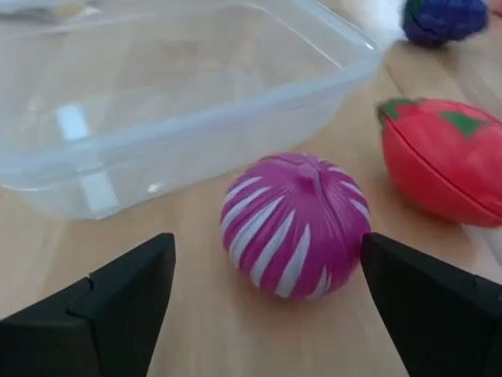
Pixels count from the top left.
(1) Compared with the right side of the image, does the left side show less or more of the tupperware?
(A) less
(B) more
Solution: (B)
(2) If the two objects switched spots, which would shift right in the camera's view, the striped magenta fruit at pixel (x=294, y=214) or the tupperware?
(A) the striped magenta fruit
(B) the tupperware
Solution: (B)
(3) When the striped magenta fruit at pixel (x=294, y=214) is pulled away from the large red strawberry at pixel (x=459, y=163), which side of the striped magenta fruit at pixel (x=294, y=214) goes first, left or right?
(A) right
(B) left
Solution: (B)
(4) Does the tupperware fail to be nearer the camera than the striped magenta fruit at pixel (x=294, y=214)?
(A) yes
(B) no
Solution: (A)
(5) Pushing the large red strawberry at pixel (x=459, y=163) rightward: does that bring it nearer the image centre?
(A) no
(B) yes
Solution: (A)
